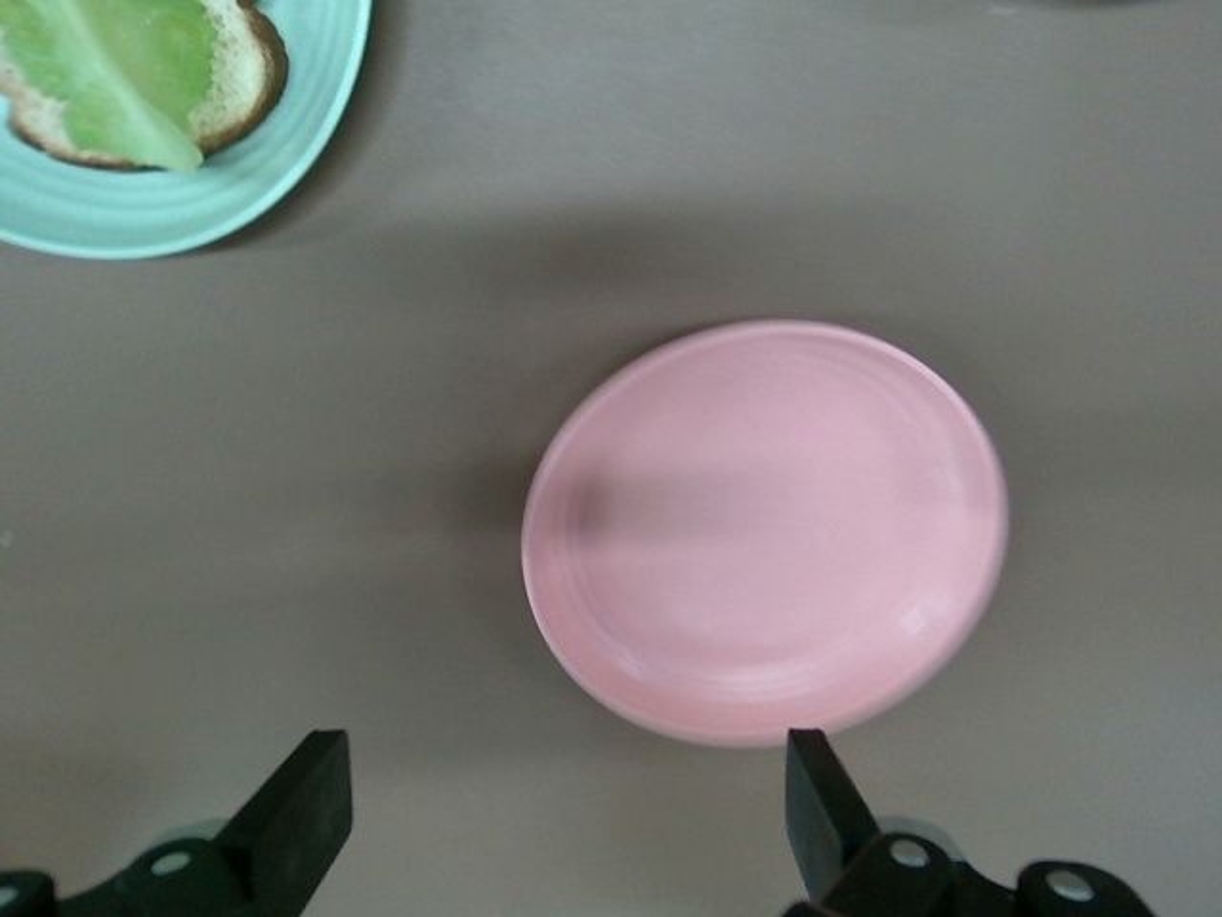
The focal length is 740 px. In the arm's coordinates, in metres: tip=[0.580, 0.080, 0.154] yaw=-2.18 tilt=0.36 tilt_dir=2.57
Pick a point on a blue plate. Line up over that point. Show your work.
Blue plate: pixel (62, 209)
Where the gripper would land: (584, 461)
Gap right in the picture ≈ -0.181 m
Gap up in the picture ≈ 0.100 m
Picture right, in the arm's axes = (cos(yaw), sin(yaw)) = (cos(-2.18), sin(-2.18)) = (-0.572, -0.820)
Picture up, in the arm's axes = (-sin(yaw), cos(yaw)) = (0.820, -0.572)
Move = gap right × picture right + gap up × picture up = -0.181 × (-0.572, -0.820) + 0.100 × (0.820, -0.572) = (0.186, 0.091) m
Goal = tip + move = (0.580, 0.080) + (0.186, 0.091) = (0.766, 0.171) m
Length of the move = √(0.186² + 0.091²) = 0.207 m
Lined up to begin with (within 0.02 m)? 0.207 ≥ 0.02, so no
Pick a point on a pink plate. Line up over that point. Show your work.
Pink plate: pixel (766, 524)
Where the gripper would land: (584, 461)
Gap right in the picture ≈ 0.079 m
Gap up in the picture ≈ -0.038 m
Picture right, in the arm's axes = (cos(yaw), sin(yaw)) = (cos(-2.18), sin(-2.18)) = (-0.572, -0.820)
Picture up, in the arm's axes = (-sin(yaw), cos(yaw)) = (0.820, -0.572)
Move = gap right × picture right + gap up × picture up = 0.079 × (-0.572, -0.820) + (-0.038) × (0.820, -0.572) = (-0.076, -0.043) m
Goal = tip + move = (0.580, 0.080) + (-0.076, -0.043) = (0.504, 0.037) m
Length of the move = √((-0.076)² + (-0.043)²) = 0.087 m
Lined up to begin with (within 0.02 m)? 0.087 ≥ 0.02, so no
